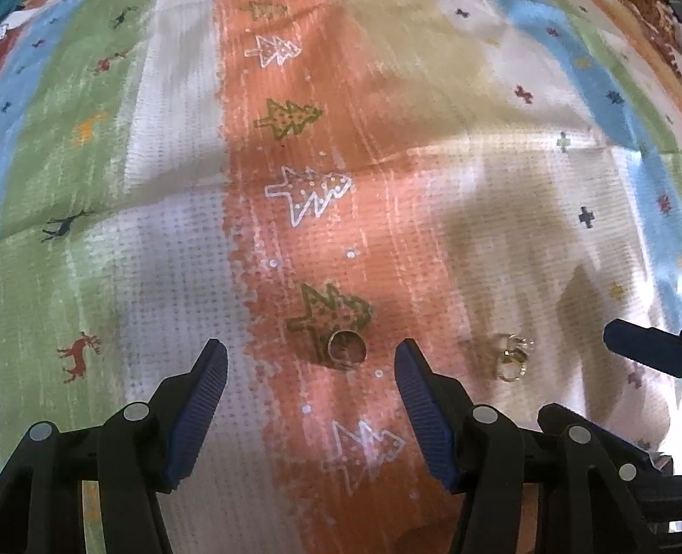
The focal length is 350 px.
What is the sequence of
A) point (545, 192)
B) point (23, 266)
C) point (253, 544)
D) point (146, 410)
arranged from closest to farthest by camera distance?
point (146, 410)
point (253, 544)
point (23, 266)
point (545, 192)

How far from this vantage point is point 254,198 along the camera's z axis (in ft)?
0.540

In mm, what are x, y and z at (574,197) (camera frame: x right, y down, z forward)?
(167, -53, 200)

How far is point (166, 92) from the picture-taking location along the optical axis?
19.3cm

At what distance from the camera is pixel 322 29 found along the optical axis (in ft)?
0.734

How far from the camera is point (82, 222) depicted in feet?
0.506

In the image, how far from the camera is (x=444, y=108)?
0.204 meters

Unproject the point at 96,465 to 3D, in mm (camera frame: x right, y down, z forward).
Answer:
(-57, 46, 58)

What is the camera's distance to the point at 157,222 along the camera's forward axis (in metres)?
0.157

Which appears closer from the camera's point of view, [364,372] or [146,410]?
[146,410]

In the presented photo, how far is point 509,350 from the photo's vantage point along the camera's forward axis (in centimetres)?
17.1

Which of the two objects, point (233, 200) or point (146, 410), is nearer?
point (146, 410)

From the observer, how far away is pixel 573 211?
199 millimetres

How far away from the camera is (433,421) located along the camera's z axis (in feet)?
0.276

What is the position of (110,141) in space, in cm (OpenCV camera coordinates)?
(-14.9, -8.8, 17.7)

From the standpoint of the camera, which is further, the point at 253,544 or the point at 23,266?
the point at 23,266

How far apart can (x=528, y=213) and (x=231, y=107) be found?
0.201 meters

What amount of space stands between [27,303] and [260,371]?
15.0 centimetres

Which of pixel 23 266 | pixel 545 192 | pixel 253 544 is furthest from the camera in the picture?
pixel 545 192

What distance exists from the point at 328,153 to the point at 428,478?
0.597ft

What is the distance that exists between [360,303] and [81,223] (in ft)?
0.531

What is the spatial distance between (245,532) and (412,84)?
0.928 ft

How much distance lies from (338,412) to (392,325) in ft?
0.163
